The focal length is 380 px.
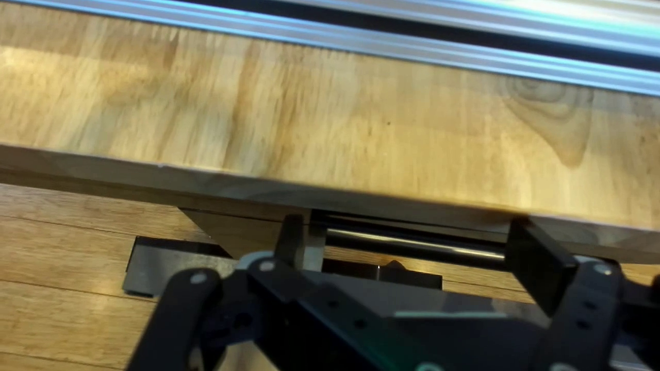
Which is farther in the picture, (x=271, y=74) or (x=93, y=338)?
(x=93, y=338)

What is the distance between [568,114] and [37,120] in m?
0.222

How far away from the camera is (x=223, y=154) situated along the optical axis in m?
0.150

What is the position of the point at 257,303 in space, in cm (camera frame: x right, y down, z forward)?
(-2.2, 3.5, 11.2)

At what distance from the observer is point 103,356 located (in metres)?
0.892

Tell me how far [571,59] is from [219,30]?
151mm

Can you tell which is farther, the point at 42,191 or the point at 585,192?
the point at 42,191

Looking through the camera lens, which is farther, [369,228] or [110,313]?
[110,313]

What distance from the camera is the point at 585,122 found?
0.165m

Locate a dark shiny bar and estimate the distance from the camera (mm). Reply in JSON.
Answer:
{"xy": [417, 245], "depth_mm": 198}

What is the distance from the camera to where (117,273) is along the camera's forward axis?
958mm

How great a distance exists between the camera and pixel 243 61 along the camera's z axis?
166 millimetres

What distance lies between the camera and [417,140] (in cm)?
15.7

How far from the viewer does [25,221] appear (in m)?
0.994

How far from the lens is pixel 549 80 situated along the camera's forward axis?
17.0 centimetres

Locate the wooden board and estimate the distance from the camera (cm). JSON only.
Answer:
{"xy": [309, 118], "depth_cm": 15.8}

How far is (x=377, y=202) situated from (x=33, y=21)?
17.0cm

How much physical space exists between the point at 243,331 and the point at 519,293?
0.953 m

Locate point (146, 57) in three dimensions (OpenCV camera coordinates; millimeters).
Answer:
(-80, -56, 164)
